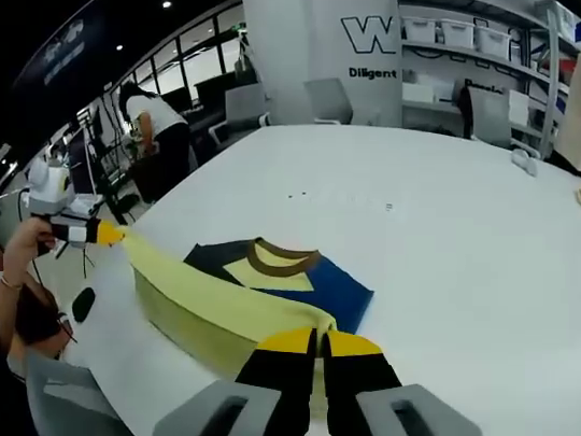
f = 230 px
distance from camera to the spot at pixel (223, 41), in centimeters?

about 270.0 centimeters

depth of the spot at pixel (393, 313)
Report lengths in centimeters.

about 26.6 centimeters

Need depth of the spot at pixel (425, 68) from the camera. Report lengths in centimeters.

about 166.5 centimeters

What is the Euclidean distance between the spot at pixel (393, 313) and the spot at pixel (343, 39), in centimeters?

about 264.3 centimeters

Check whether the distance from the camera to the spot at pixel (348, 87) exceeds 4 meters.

no

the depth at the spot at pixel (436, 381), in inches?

about 6.9 inches

